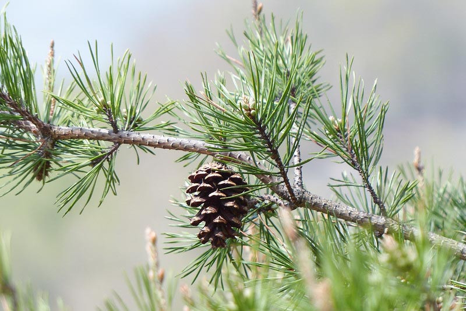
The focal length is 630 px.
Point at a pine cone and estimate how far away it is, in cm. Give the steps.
Pixel: (216, 202)
Edges: (213, 163), (221, 247)
Size in the image = sqrt((221 - 213)**2 + (247 - 163)**2) = 84 px
Physical size ~ 4.7 cm
Distance from the camera = focal length * physical size / size in the image = 630 * 4.7 / 84 = 35.2 cm
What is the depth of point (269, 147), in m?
0.320
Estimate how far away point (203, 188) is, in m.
0.350
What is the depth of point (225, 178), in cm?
35.5
